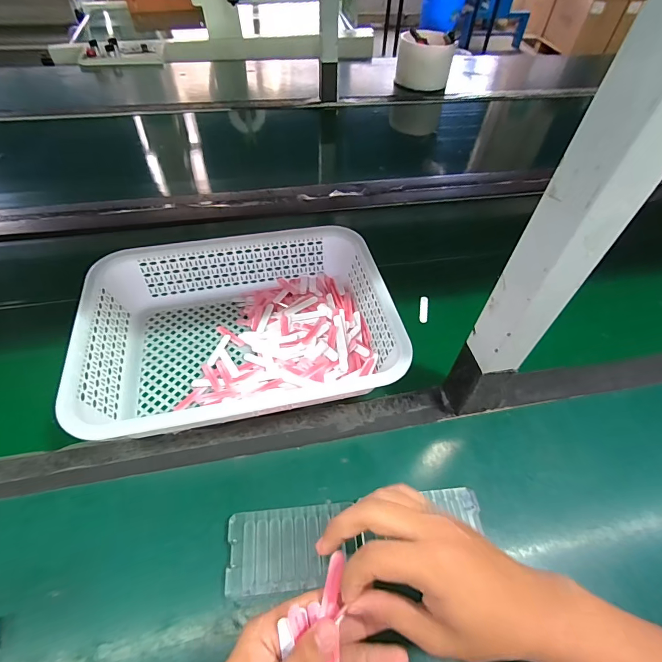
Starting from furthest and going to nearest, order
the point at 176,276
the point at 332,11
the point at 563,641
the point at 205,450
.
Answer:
the point at 332,11
the point at 176,276
the point at 205,450
the point at 563,641

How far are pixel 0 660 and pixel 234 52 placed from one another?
159.0cm

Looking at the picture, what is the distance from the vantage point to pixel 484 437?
0.432 metres

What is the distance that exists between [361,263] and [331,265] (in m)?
0.067

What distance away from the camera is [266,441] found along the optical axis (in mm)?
419

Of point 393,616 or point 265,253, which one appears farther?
point 265,253

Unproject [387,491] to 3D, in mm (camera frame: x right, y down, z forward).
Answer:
(44, 125, 289)

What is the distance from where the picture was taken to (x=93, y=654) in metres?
0.304

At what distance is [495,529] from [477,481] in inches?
1.83

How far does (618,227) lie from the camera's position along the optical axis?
0.247 metres

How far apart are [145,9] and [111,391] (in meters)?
1.891

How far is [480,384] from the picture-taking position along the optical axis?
385 millimetres

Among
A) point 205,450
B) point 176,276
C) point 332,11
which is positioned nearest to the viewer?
point 205,450

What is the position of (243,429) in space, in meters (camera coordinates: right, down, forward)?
(-0.100, 0.112, 0.424)

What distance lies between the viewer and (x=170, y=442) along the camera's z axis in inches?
16.38

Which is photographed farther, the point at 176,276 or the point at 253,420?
the point at 176,276

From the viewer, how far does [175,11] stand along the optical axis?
62.41 inches

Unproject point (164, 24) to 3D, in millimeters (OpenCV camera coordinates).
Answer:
(-721, -1325, 1603)

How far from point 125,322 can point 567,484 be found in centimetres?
56.8

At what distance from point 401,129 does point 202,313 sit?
1.054 meters

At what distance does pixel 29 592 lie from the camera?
326mm

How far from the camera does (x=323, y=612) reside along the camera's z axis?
0.860 ft

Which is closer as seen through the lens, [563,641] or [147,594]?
[563,641]
